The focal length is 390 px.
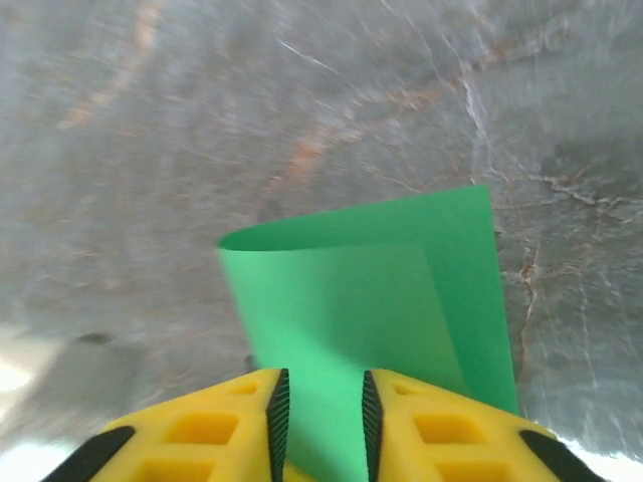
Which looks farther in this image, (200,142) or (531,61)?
(200,142)

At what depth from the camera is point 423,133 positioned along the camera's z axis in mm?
121

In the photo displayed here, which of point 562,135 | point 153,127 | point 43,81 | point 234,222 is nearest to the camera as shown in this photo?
point 562,135

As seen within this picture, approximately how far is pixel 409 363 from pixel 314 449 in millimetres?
65

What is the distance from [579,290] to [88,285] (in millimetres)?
261

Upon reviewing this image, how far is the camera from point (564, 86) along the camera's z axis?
0.329 ft

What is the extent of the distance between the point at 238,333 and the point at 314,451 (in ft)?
0.19

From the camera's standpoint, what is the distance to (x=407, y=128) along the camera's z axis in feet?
0.41

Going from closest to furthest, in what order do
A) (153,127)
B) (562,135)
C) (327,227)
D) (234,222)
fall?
(562,135), (327,227), (234,222), (153,127)

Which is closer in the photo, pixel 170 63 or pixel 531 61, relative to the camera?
pixel 531 61

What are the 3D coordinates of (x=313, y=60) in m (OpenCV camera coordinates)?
(-0.004, -0.063, 0.139)

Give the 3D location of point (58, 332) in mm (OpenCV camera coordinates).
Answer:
(-191, 68, 279)

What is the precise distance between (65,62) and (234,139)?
0.15 m

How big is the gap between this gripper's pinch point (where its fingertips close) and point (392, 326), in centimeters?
3.2

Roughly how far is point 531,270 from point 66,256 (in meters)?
0.27

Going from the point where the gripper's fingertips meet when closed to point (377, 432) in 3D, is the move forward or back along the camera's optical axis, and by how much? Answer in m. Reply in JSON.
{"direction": "back", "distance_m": 0.021}

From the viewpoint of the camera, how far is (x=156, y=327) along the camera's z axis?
0.21m

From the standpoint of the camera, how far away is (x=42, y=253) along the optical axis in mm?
277

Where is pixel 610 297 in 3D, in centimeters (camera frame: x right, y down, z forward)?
(7.4, 1.6, 10.0)

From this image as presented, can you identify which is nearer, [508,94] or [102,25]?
[508,94]

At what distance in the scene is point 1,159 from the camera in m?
0.30

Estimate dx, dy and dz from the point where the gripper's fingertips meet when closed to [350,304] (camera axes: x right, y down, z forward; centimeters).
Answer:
(0.7, -1.4, 2.8)

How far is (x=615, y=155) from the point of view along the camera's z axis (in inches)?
3.79

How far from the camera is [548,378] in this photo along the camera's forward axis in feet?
0.36

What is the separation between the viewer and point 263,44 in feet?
0.49

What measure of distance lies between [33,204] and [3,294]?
11.0cm

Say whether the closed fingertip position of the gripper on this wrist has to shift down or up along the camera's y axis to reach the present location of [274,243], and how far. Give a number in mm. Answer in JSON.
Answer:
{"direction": "up", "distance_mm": 33}
